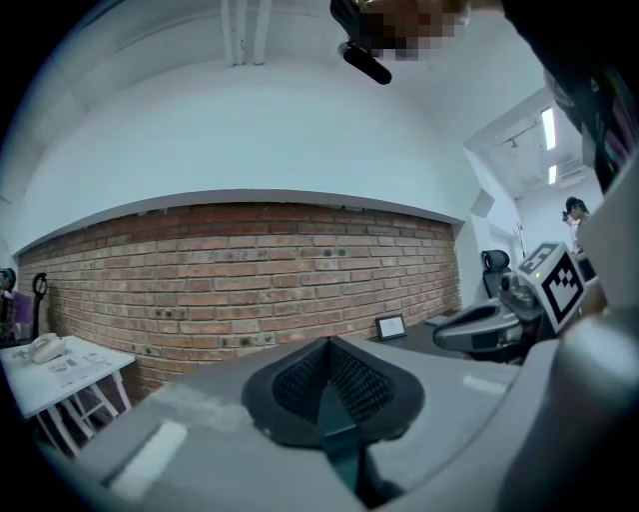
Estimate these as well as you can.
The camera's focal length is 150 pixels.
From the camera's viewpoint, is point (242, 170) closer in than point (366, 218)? yes
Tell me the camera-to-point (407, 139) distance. About 812mm.
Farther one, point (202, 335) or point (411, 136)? The more distant is point (411, 136).
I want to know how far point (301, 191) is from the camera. 542mm from the camera.
